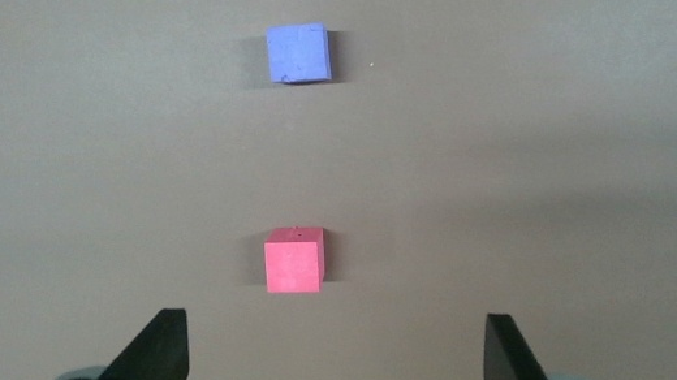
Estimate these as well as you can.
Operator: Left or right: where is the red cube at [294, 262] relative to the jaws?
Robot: Left.
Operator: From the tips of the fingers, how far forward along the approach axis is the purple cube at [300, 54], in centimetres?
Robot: 38.8 cm.
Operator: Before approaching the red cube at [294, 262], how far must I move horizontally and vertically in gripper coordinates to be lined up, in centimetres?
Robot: 7.3 cm to the left and 9.8 cm down.
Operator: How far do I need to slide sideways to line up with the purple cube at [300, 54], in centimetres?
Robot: 6.4 cm to the left.
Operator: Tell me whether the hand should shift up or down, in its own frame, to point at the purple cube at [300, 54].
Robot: Up.
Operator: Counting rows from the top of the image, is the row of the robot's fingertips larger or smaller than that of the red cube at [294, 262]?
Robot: Larger.
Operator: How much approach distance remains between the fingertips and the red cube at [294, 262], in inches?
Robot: 15.6 in.
